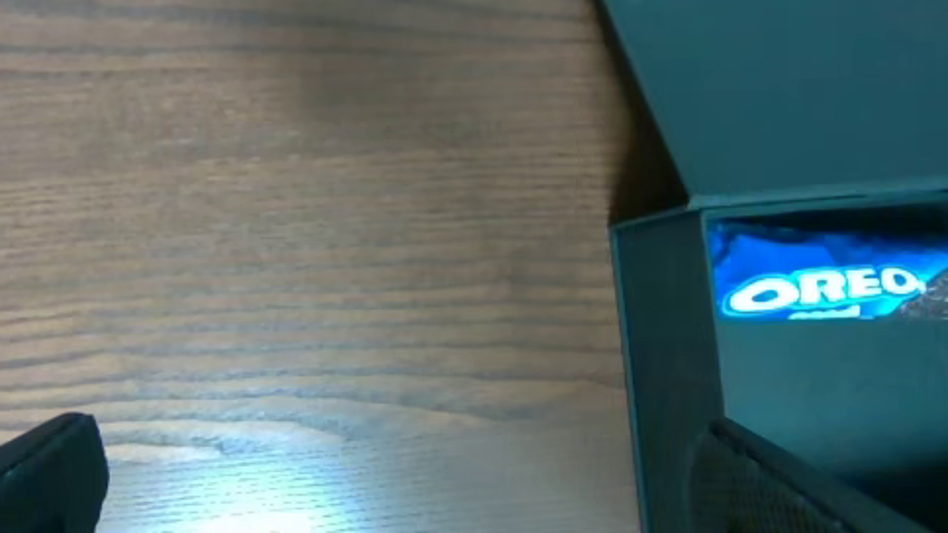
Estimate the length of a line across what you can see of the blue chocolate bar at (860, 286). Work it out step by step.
Physical size ≈ 4.0 cm
Opposite edges: (860, 234), (860, 318)
Size in pixels = 318 - 234 = 84 px
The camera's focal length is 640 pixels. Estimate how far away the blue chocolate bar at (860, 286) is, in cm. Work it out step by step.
Distance from the camera = focal length · physical size / size in pixels = 640 · 4.0 / 84 = 30.5 cm
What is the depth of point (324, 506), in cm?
31.0
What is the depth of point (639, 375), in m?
0.313
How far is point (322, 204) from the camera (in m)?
0.324
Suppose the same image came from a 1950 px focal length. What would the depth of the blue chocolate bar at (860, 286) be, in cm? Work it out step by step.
Distance from the camera = focal length · physical size / size in pixels = 1950 · 4.0 / 84 = 92.9 cm
